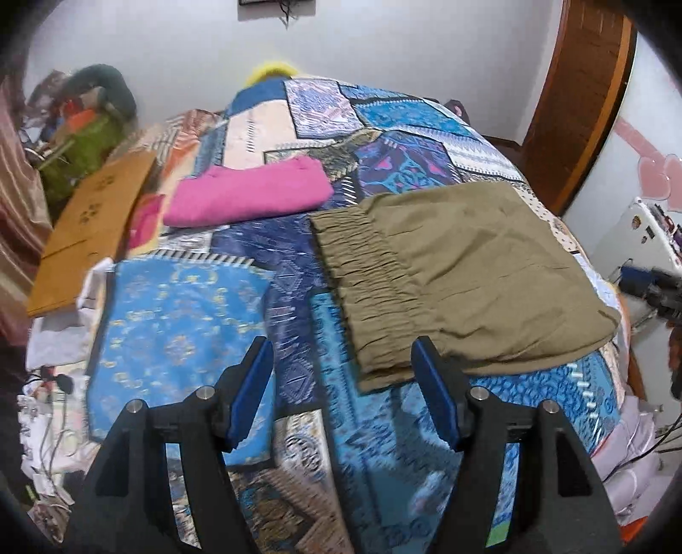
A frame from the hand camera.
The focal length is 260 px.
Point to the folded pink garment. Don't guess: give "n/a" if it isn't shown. (x=249, y=196)
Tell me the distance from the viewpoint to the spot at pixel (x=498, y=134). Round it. Looks like 180 cm.
